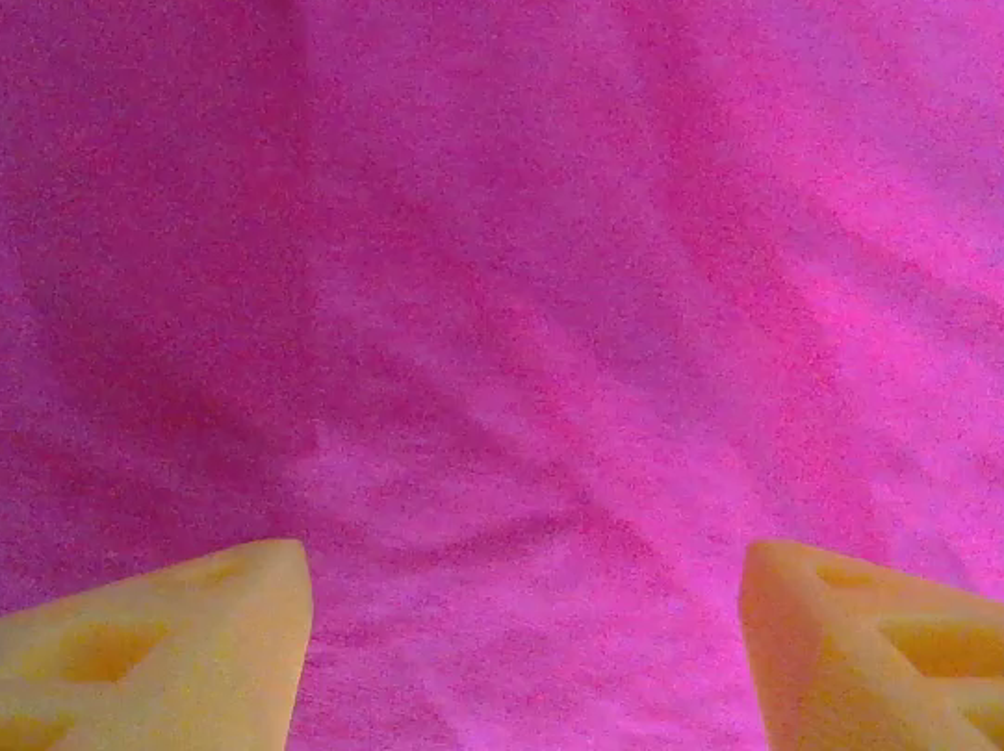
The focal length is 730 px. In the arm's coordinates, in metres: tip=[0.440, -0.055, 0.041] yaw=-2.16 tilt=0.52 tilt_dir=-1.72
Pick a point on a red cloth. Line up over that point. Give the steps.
Red cloth: at (524, 236)
Where the gripper would land: (457, 505)
Error right in the picture ≈ 0.010 m
Error up in the picture ≈ 0.042 m
Picture right, in the arm's axes = (cos(yaw), sin(yaw)) = (cos(-2.16), sin(-2.16)) = (-0.556, -0.831)
Picture up, in the arm's axes = (-sin(yaw), cos(yaw)) = (0.831, -0.556)
Move = error right × picture right + error up × picture up = 0.010 × (-0.556, -0.831) + 0.042 × (0.831, -0.556) = (0.029, -0.032) m
Goal = tip + move = (0.440, -0.055) + (0.029, -0.032) = (0.469, -0.087) m
Distance to move = √(0.029² + (-0.032)²) = 0.043 m
Already lined up (within 0.02 m)? 0.043 ≥ 0.02, so no
